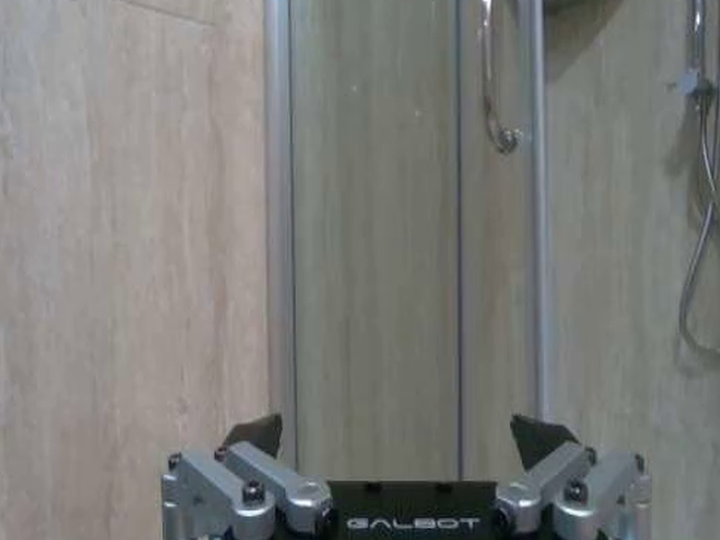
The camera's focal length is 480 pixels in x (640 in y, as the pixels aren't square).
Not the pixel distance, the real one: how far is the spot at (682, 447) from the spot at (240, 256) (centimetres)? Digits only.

98.7

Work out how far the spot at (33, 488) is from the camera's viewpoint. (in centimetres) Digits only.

61.0

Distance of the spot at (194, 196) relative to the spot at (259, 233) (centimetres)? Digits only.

11.0

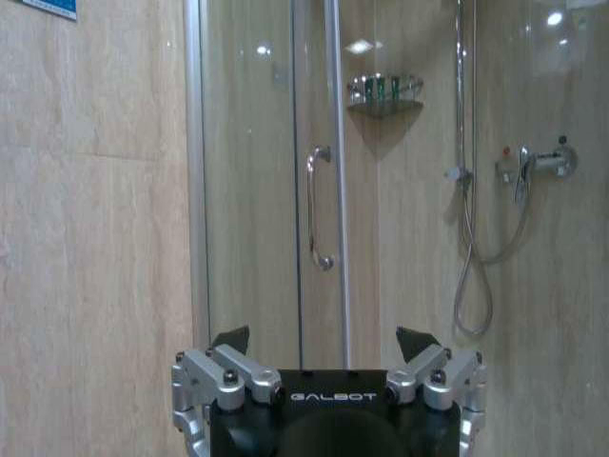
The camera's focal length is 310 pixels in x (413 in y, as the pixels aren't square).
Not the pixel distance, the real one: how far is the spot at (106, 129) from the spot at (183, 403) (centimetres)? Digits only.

68.3

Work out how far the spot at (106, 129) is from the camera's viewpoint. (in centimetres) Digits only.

67.1

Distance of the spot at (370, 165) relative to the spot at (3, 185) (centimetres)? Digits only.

112.3

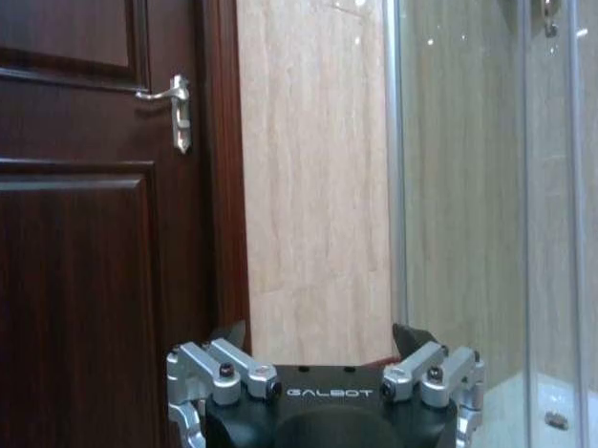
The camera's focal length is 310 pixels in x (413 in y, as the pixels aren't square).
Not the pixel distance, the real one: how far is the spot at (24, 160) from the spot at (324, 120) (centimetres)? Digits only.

68.2

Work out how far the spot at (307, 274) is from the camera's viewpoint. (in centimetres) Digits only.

84.6

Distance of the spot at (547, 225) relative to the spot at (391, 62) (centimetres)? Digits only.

55.3

